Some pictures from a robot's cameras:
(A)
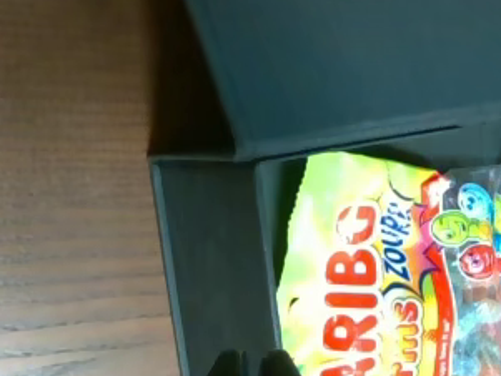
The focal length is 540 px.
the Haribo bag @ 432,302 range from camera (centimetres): 24.5
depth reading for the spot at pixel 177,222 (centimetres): 19.8
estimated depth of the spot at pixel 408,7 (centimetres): 17.5
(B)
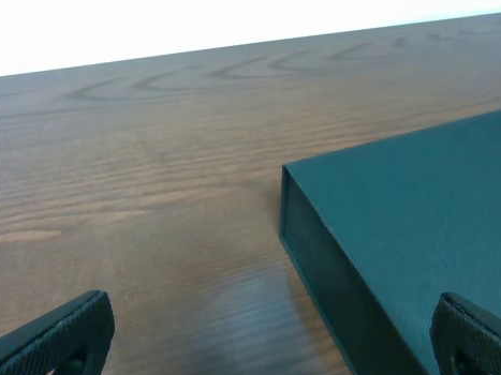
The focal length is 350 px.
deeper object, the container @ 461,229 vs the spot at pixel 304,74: spot at pixel 304,74
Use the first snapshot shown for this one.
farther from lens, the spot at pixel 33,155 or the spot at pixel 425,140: spot at pixel 425,140
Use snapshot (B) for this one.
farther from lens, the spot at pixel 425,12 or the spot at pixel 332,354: spot at pixel 425,12
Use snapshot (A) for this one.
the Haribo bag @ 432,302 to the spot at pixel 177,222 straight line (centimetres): 12.5
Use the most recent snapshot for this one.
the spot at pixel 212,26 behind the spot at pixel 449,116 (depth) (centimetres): 15.1
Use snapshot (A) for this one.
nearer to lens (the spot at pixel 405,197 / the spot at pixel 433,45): spot at pixel 433,45
